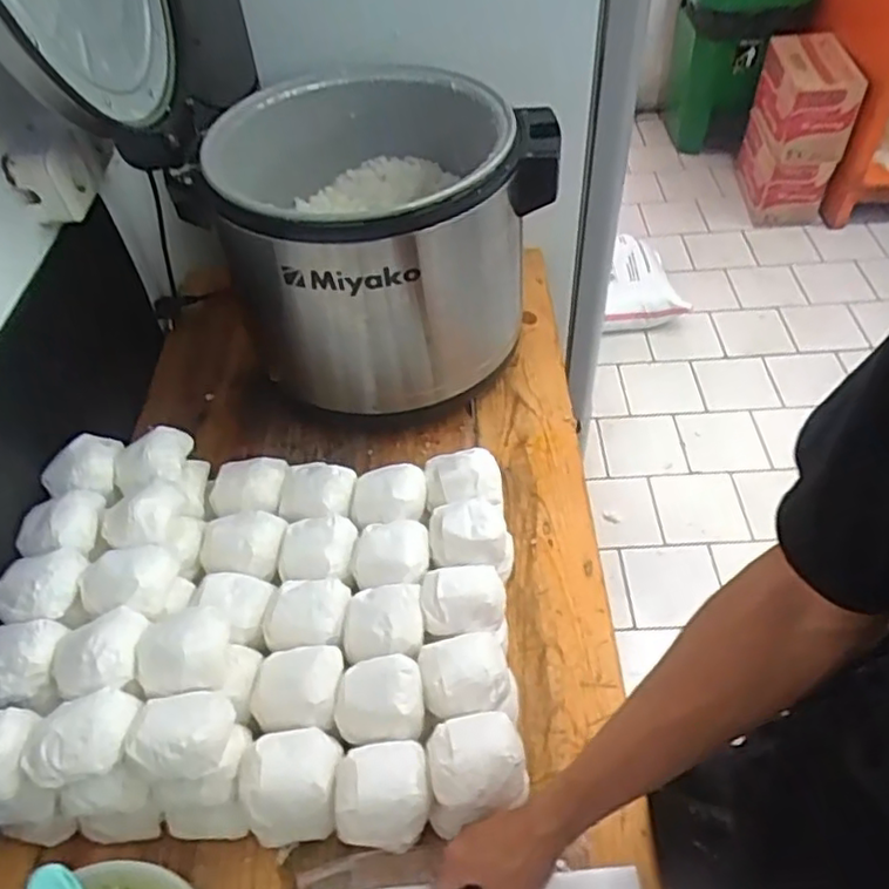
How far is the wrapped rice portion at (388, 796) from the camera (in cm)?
62.0
